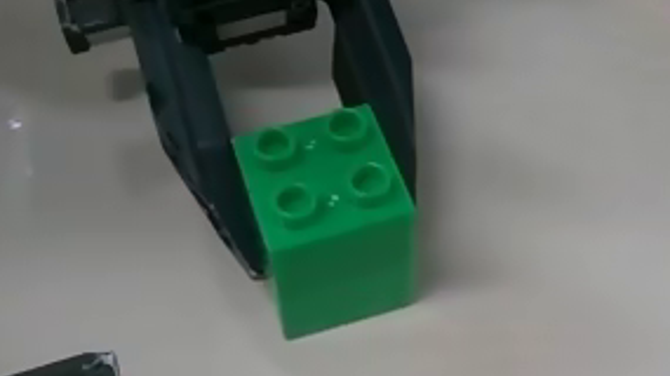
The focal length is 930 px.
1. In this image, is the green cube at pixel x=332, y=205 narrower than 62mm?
Yes
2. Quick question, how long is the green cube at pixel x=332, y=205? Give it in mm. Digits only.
43
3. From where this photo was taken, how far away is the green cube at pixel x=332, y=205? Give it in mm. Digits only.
179
